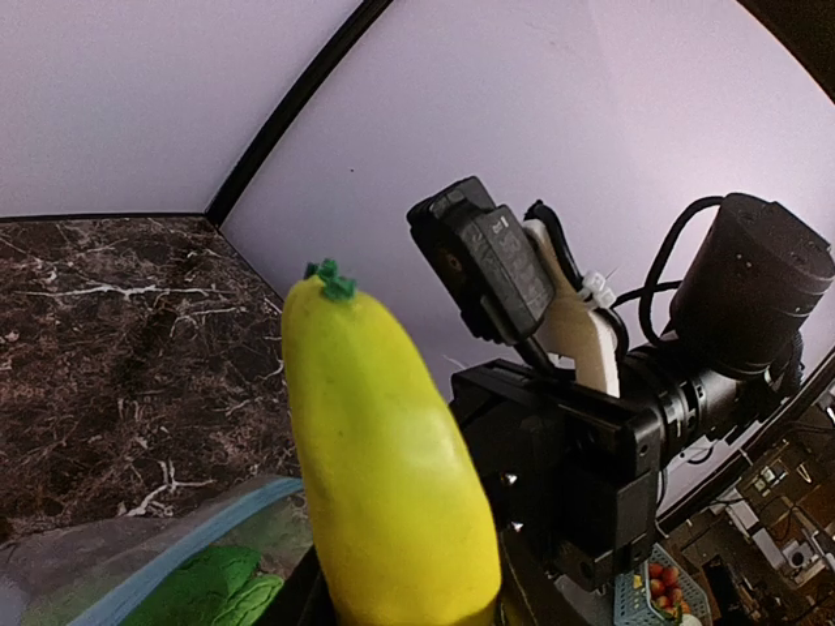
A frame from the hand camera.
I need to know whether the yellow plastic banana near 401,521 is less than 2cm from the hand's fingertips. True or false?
false
